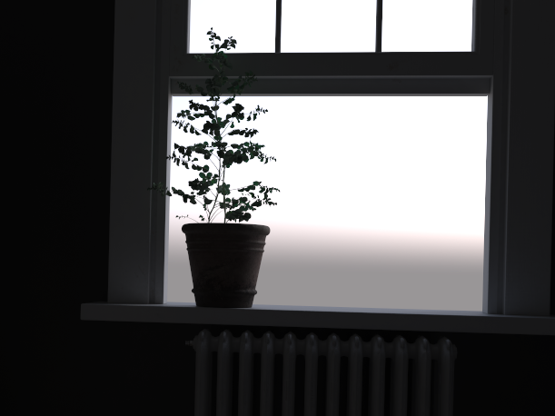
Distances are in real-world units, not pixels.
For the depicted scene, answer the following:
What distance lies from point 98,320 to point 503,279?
168cm

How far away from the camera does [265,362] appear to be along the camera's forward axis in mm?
3130

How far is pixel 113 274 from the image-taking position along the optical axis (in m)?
3.43

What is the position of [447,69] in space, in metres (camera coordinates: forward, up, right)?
(3.48, 0.57, 0.70)

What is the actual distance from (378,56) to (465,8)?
0.41 meters

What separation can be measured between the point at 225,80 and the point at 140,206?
2.12 ft

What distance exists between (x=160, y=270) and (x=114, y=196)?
37 centimetres

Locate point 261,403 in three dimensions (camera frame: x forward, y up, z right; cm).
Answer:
(313, -77, -6)

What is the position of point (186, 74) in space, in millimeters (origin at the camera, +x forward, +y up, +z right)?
(3518, 574, -395)

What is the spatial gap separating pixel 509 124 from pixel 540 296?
713 mm

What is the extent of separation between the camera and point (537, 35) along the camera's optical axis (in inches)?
136

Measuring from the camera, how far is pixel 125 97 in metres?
3.49

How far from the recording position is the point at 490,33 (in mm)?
3486

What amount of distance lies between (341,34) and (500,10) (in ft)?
2.14

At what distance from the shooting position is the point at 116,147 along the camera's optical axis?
3474mm

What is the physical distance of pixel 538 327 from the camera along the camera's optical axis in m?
3.20

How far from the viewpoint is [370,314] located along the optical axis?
10.6 ft

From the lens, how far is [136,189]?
3.46 meters

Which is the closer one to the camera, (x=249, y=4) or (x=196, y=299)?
(x=196, y=299)
